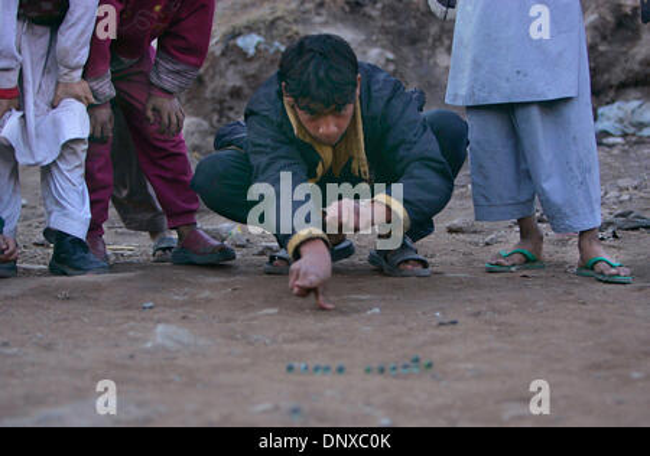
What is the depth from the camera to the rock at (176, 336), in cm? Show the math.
Edges: (150, 338), (209, 343)
True size across the line of sight ≈ 17.3 cm
Size in the image = √((209 - 150)² + (343 - 338)²) = 59 px
Focal length ≈ 810 px
Depth = focal length × true size / size in the image = 810 × 17.3 / 59 = 237.5 cm
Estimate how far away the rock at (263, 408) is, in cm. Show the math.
Edges: (251, 410), (275, 405)
True size across the line of sight ≈ 5.5 cm
Size in the image = √((275 - 251)² + (410 - 405)²) = 25 px
Depth = focal length × true size / size in the image = 810 × 5.5 / 25 = 178.2 cm
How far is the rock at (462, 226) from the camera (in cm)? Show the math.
Edges: (445, 226), (481, 225)
True size across the line of sight ≈ 22.6 cm
Size in the image = √((481 - 445)² + (226 - 225)²) = 36 px
Depth = focal length × true size / size in the image = 810 × 22.6 / 36 = 508.5 cm
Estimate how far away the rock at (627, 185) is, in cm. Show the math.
Edges: (616, 184), (639, 184)
True size across the line of sight ≈ 16.8 cm
Size in the image = 639 - 616 = 23 px
Depth = focal length × true size / size in the image = 810 × 16.8 / 23 = 591.7 cm
